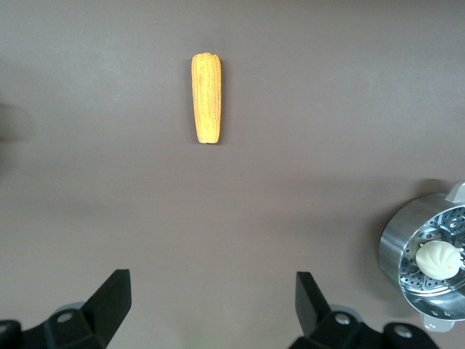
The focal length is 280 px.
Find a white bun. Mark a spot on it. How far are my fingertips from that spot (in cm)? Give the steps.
Where the fingertips would meet: at (215, 278), depth ≈ 16.4 cm
White bun: at (438, 259), depth ≈ 55.2 cm
Forward = object depth - fingertip depth = 55.2 - 16.4 = 38.8 cm
Right of the fingertips ≈ 41.6 cm
Down from the fingertips ≈ 10.7 cm
Total distance = √(forward² + right² + down²) = √(38.8² + 41.6² + 10.7²) = 57.9 cm
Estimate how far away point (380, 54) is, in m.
0.51
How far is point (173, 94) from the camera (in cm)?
52.6
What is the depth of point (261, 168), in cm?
55.7
